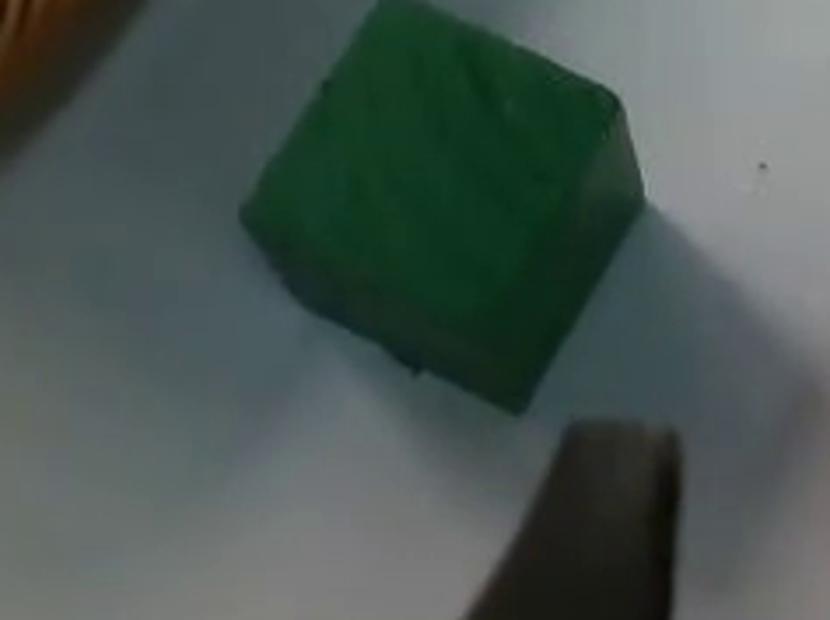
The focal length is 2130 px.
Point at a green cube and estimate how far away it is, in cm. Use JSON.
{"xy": [450, 204], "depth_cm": 36.0}
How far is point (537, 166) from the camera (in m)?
0.362
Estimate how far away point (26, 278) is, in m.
0.411
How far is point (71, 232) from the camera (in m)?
0.415
